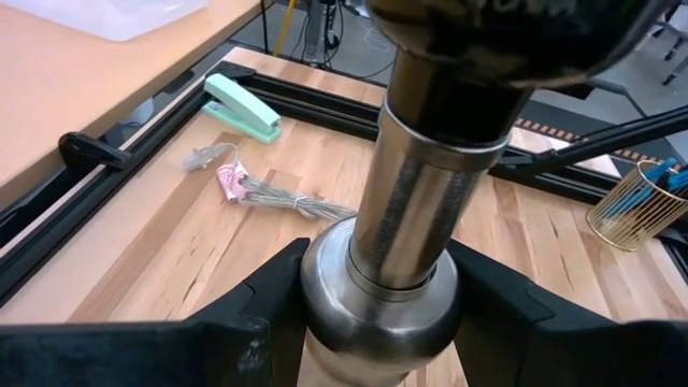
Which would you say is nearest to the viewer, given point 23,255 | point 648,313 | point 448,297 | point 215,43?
point 448,297

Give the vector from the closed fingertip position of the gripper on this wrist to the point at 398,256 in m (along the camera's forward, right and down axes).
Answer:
(-0.039, 0.000, -0.007)

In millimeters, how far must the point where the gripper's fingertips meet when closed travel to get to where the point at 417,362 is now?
37

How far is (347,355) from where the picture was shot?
7.8 centimetres

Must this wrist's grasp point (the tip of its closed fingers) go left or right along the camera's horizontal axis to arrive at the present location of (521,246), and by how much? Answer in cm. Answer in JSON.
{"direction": "right", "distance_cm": 19.6}

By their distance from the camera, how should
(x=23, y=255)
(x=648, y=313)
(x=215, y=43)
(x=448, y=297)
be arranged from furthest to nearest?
(x=215, y=43), (x=648, y=313), (x=23, y=255), (x=448, y=297)

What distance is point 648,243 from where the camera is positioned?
1.520ft

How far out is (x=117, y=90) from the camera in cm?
37.8

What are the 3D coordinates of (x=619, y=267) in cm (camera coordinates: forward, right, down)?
(42.0, 33.3, 8.5)

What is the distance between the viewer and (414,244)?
68 mm

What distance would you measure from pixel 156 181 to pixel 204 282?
127 millimetres

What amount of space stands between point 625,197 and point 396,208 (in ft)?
1.621

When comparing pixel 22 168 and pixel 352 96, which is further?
pixel 352 96

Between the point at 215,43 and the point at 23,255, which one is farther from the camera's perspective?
the point at 215,43

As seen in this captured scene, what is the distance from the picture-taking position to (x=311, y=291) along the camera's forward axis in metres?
0.081

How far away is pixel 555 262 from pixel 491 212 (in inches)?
3.55

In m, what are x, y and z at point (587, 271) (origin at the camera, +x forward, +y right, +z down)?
(0.404, 0.281, 0.087)

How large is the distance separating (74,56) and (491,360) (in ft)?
1.708

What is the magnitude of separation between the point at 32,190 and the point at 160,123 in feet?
0.431

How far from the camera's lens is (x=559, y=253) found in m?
0.415

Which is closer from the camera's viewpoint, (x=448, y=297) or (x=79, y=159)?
(x=448, y=297)

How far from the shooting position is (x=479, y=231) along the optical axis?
0.410 metres

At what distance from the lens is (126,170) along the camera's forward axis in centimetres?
33.5

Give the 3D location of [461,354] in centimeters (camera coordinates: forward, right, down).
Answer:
(8.9, 3.0, 4.0)

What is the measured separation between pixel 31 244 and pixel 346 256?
30.4cm

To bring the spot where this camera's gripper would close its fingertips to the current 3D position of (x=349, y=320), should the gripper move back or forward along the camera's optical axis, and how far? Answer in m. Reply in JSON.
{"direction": "back", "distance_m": 0.033}

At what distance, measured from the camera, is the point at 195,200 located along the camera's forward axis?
13.63 inches
